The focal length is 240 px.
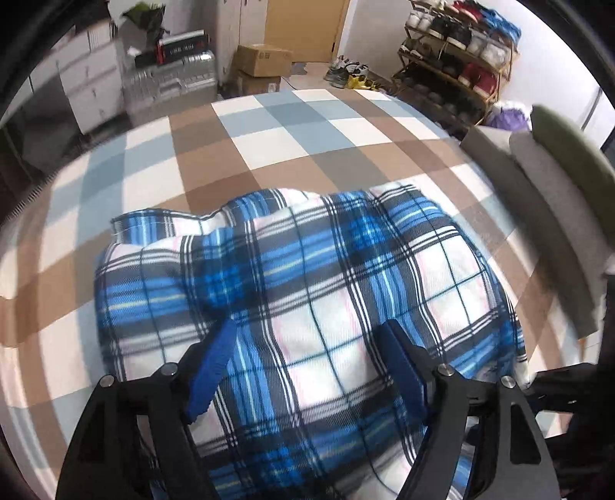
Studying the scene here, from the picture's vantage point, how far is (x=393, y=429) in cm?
10.0

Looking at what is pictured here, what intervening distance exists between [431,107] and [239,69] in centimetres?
107.5

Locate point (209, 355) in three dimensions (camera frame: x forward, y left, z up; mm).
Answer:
(82, 39, -36)

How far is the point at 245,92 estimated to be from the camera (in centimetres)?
94.0

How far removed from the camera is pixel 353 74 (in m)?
1.235

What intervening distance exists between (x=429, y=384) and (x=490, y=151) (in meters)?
0.398

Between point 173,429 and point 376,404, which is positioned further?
point 376,404

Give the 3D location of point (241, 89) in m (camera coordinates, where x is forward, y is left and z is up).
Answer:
(0.964, 0.357, 0.919)

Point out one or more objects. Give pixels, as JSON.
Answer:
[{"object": "grey cushion", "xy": [549, 217]}, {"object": "cardboard box", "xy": [263, 60]}, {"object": "blue-and-white plaid garment", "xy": [308, 292]}, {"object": "shoe rack", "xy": [457, 50]}]

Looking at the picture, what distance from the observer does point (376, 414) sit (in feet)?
0.344

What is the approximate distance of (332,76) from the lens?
1271 millimetres

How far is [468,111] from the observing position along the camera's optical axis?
823mm

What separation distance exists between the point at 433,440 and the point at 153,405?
0.083 metres

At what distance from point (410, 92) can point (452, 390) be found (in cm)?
159.3

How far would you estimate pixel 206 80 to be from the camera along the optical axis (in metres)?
0.802

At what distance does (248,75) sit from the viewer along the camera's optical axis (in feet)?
2.857
